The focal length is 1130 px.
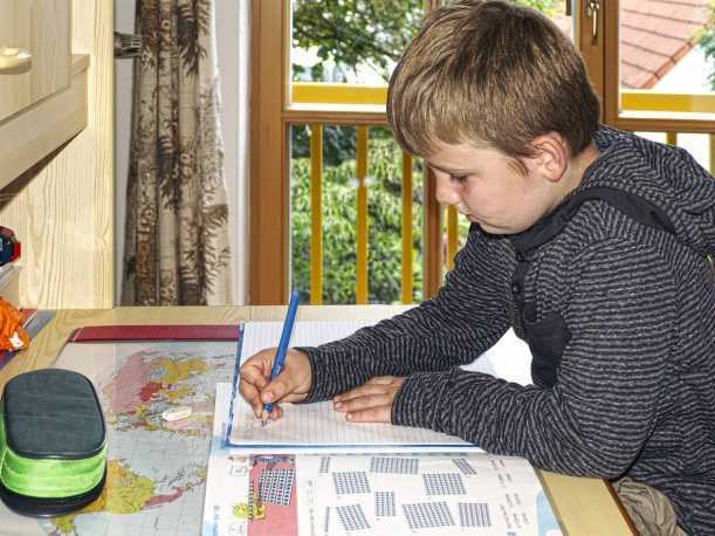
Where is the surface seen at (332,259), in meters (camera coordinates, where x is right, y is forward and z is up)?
(-0.07, 3.35, 0.03)

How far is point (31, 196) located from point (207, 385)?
485mm

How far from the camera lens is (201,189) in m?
2.61

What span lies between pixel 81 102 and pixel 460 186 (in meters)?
0.63

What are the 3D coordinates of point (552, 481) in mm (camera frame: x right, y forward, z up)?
(169, 984, -185)

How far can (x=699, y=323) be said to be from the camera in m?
1.08

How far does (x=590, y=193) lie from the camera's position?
1037 mm

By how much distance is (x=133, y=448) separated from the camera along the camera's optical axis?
40.5 inches

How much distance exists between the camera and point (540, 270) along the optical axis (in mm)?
1087

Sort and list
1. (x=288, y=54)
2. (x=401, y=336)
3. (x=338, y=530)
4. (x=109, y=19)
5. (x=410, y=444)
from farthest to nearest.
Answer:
(x=288, y=54)
(x=109, y=19)
(x=401, y=336)
(x=410, y=444)
(x=338, y=530)

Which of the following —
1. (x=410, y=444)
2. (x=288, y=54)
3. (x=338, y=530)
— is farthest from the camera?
(x=288, y=54)

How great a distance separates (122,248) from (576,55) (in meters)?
1.93

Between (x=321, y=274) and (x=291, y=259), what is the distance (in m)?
0.10

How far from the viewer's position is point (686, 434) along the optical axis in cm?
112

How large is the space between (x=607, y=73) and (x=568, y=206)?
2.07 meters

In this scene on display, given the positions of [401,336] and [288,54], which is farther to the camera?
[288,54]

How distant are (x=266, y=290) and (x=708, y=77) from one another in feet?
4.47

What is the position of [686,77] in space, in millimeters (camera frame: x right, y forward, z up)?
(915, 3163, 529)

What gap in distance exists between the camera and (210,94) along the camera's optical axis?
8.47 ft

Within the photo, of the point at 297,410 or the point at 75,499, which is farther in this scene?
the point at 297,410

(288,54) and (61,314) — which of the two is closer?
(61,314)

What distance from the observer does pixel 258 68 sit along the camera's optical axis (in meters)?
2.93

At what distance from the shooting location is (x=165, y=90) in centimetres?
261
